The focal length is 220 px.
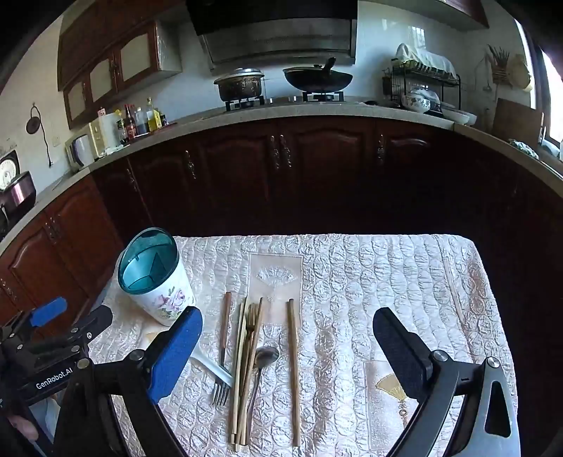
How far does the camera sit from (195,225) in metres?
1.110

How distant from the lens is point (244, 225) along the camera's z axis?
1.087 m

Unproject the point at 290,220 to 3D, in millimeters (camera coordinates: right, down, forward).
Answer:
(33, -142, 1048)

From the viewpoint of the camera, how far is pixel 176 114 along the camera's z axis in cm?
117.6

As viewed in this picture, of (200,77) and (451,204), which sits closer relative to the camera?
(451,204)

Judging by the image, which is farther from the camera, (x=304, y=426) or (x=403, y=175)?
(x=403, y=175)

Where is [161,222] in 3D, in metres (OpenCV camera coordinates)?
(-0.708, -0.161, 1.109)

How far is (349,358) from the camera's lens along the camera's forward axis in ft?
0.894

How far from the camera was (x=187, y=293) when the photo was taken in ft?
1.140

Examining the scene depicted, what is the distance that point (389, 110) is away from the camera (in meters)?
0.647

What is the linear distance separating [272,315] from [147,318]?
0.825ft

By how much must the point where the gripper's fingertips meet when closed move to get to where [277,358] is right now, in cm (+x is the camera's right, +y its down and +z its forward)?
(-1.1, 12.2, 15.9)

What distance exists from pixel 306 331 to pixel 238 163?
786mm

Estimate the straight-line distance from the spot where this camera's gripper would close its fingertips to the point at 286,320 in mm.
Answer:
224

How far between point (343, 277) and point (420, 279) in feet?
0.485

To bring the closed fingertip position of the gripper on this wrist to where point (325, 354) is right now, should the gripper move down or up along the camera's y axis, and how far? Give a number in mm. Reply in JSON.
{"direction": "down", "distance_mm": 114}

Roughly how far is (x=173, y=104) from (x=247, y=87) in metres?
0.737

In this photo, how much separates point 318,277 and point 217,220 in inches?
32.85

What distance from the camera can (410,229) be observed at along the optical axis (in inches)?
39.11

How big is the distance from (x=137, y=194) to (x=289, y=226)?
87.7 cm

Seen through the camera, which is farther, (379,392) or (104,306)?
(379,392)

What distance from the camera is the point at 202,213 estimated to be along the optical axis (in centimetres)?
105.6

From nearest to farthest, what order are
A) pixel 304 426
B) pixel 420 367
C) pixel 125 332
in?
pixel 420 367, pixel 304 426, pixel 125 332

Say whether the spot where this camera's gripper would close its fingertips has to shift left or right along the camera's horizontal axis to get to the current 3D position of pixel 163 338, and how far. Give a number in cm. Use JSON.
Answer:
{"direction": "left", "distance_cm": 5.6}

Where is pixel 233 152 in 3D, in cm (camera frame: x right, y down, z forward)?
(-21.3, -41.8, 84.7)

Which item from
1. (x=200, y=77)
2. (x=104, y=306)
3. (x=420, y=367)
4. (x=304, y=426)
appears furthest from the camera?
(x=200, y=77)

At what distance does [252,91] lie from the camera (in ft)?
2.729
